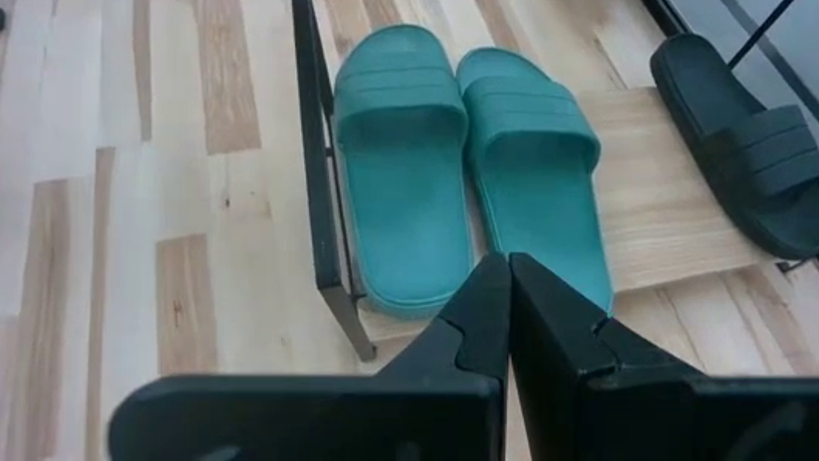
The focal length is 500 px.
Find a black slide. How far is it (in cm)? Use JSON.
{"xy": [751, 141], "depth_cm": 41.5}
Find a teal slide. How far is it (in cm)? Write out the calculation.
Location: (401, 118)
Opposite edges: (347, 180), (460, 164)
Span in the image = sqrt((460 - 347)^2 + (180 - 164)^2) = 114 px
True span ≈ 8.6 cm
Depth = focal length * true span / span in the image = 500 * 8.6 / 114 = 37.7 cm
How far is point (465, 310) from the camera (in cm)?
7.6
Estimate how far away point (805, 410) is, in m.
0.035
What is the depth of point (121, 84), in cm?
46.4
